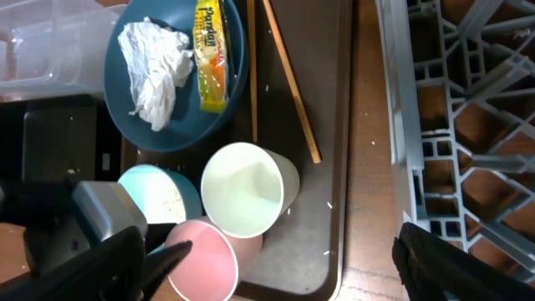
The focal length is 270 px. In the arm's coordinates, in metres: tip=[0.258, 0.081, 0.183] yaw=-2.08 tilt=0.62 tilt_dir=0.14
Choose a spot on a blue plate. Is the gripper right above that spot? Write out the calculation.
Blue plate: at (194, 124)
Where the gripper would land: (340, 194)
Gap right in the image ≈ -0.171 m
Gap up in the image ≈ 0.077 m
Image right, in the arm's axes = (cos(yaw), sin(yaw)) = (cos(-2.08), sin(-2.08)) = (-0.487, -0.873)
Image up, in the arm's axes = (-sin(yaw), cos(yaw)) = (0.873, -0.487)
Move = gap right × image right + gap up × image up = -0.171 × (-0.487, -0.873) + 0.077 × (0.873, -0.487) = (0.150, 0.112) m
New position = tip + move = (0.258, 0.081) + (0.150, 0.112) = (0.408, 0.193) m
Length of the move = √(0.150² + 0.112²) = 0.187 m
Lined up (within 0.02 m)? 0.187 ≥ 0.02, so no
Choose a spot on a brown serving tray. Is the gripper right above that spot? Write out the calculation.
Brown serving tray: at (296, 270)
Where the gripper would land: (340, 194)
Gap right in the image ≈ -0.047 m
Gap up in the image ≈ -0.082 m
Image right, in the arm's axes = (cos(yaw), sin(yaw)) = (cos(-2.08), sin(-2.08)) = (-0.487, -0.873)
Image up, in the arm's axes = (-sin(yaw), cos(yaw)) = (0.873, -0.487)
Move = gap right × image right + gap up × image up = -0.047 × (-0.487, -0.873) + (-0.082) × (0.873, -0.487) = (-0.049, 0.081) m
New position = tip + move = (0.258, 0.081) + (-0.049, 0.081) = (0.209, 0.162) m
Length of the move = √((-0.049)² + 0.081²) = 0.095 m
Lined up (within 0.02 m)? 0.095 ≥ 0.02, so no
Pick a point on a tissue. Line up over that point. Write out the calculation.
Tissue: at (153, 44)
Where the gripper would land: (340, 194)
Gap right in the image ≈ -0.225 m
Gap up in the image ≈ 0.179 m
Image right, in the arm's axes = (cos(yaw), sin(yaw)) = (cos(-2.08), sin(-2.08)) = (-0.487, -0.873)
Image up, in the arm's axes = (-sin(yaw), cos(yaw)) = (0.873, -0.487)
Move = gap right × image right + gap up × image up = -0.225 × (-0.487, -0.873) + 0.179 × (0.873, -0.487) = (0.266, 0.109) m
New position = tip + move = (0.258, 0.081) + (0.266, 0.109) = (0.524, 0.190) m
Length of the move = √(0.266² + 0.109²) = 0.287 m
Lined up already (within 0.02 m)? 0.287 ≥ 0.02, so no
